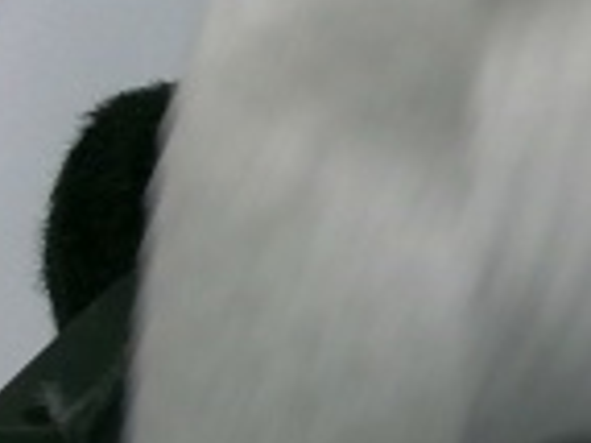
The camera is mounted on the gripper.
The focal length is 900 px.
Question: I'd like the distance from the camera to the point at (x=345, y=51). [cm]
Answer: Its depth is about 8.6 centimetres.

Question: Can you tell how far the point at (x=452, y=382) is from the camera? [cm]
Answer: I'd say 9.1 centimetres.

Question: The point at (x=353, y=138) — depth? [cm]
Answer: Around 8.8 centimetres.

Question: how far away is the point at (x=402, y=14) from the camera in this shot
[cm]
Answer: Maybe 8.4 centimetres.

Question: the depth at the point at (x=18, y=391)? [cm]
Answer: About 7.4 centimetres.

